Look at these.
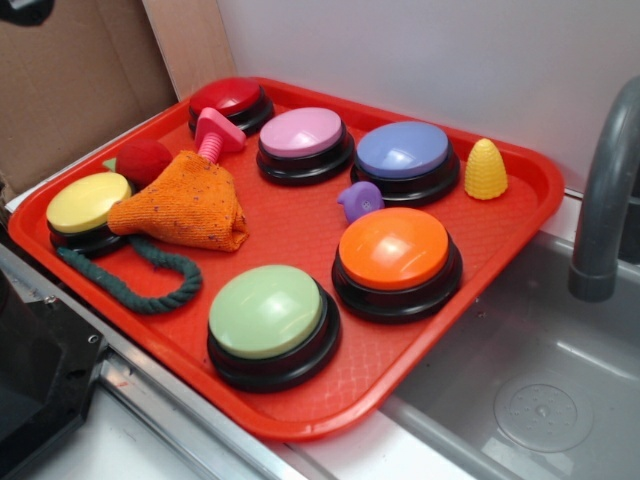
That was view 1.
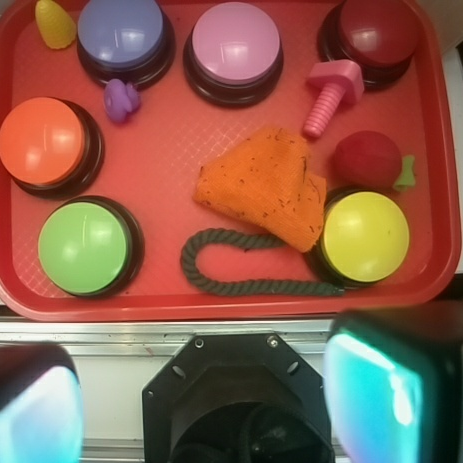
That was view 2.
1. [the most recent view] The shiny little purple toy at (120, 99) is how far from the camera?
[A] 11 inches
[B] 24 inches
A
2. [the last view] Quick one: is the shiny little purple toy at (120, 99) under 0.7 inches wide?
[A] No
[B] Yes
A
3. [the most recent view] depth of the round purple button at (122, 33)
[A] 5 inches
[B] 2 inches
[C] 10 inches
C
